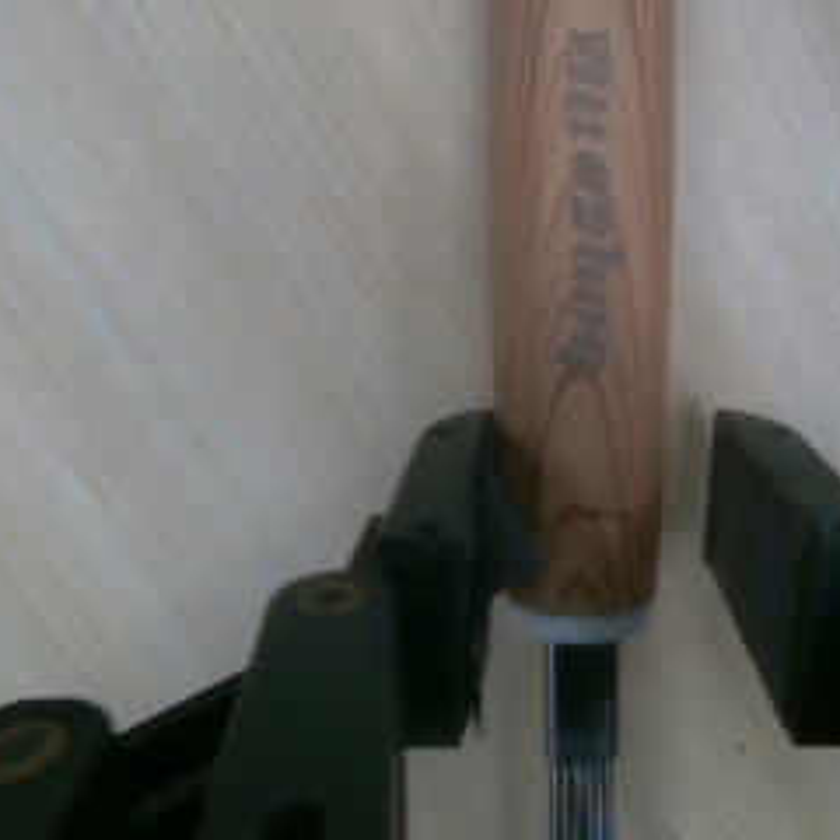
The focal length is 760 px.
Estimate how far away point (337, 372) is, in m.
0.115
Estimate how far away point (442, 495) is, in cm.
7.8
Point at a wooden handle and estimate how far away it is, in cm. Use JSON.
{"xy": [582, 50], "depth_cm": 8.0}
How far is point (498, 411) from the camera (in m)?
0.098
